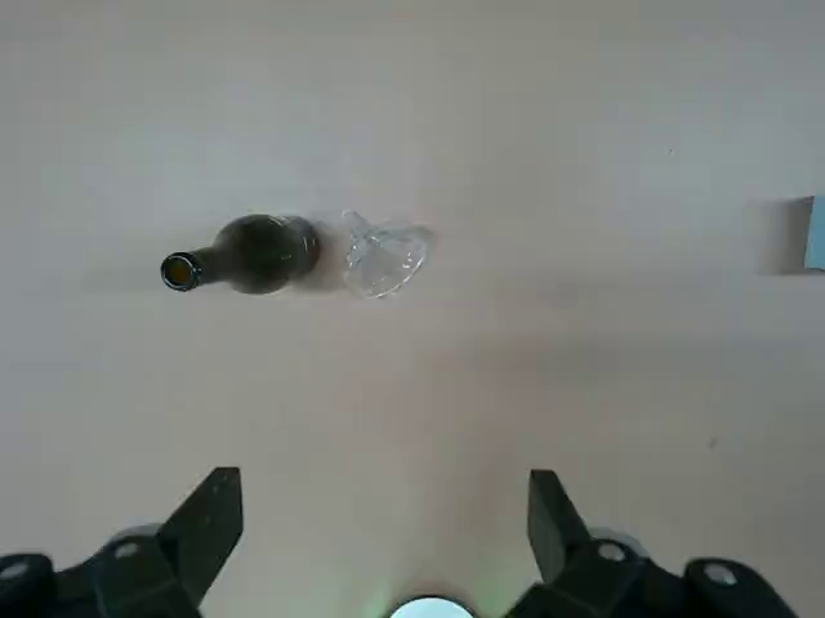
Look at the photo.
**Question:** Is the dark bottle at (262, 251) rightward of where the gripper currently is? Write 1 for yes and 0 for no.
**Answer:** 0

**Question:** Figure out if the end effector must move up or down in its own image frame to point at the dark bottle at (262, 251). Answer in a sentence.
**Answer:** In the gripper's camera frame, the direction toward the dark bottle at (262, 251) is up.

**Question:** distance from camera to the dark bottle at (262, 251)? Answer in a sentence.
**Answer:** From the look of it, the dark bottle at (262, 251) is 49.4 centimetres from the camera.

